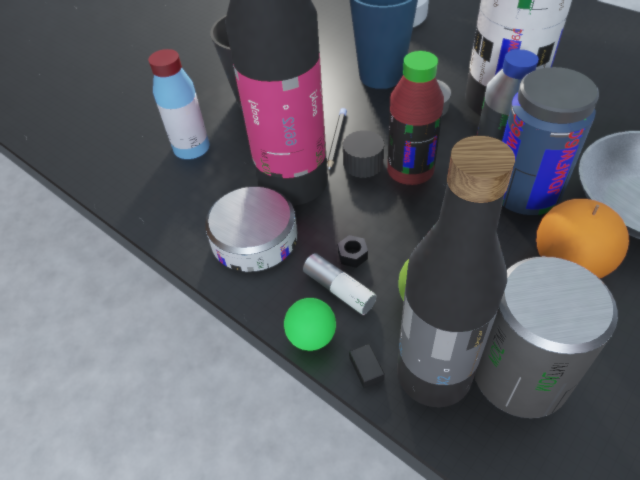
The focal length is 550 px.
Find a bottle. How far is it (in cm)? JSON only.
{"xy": [456, 277], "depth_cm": 30.6}
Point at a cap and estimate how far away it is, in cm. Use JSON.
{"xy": [363, 153], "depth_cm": 57.1}
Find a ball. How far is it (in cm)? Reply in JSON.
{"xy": [310, 324], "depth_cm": 43.1}
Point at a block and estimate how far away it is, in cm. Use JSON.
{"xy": [366, 366], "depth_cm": 43.5}
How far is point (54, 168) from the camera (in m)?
0.628
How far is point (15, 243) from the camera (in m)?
1.594
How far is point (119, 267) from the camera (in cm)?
151.4
